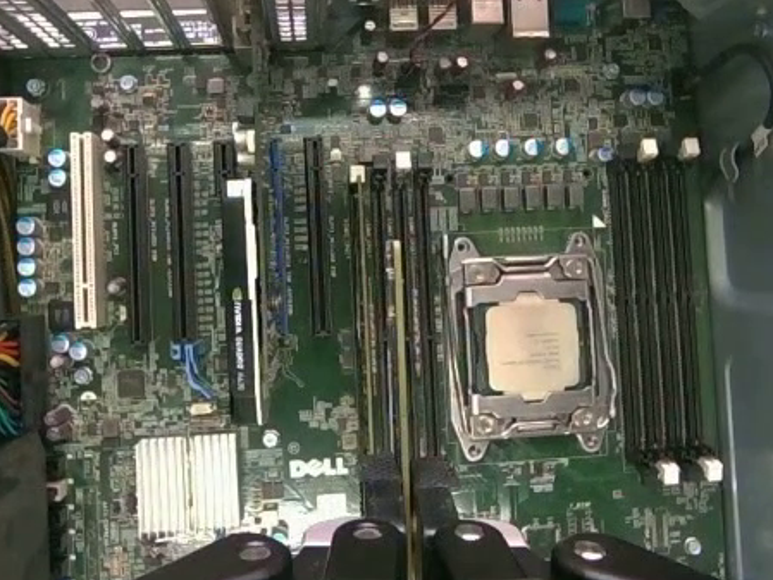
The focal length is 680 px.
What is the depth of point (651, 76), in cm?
33.0
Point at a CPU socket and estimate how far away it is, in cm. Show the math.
Position in the image: (531, 364)
Edge pixels: (528, 257), (533, 435)
Span in the image = sqrt((533 - 528)^2 + (435 - 257)^2) = 178 px
Real span ≈ 8.2 cm
Depth = focal length * real span / span in the image = 680 * 8.2 / 178 = 31.3 cm
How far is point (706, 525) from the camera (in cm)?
31.9
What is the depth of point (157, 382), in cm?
30.5
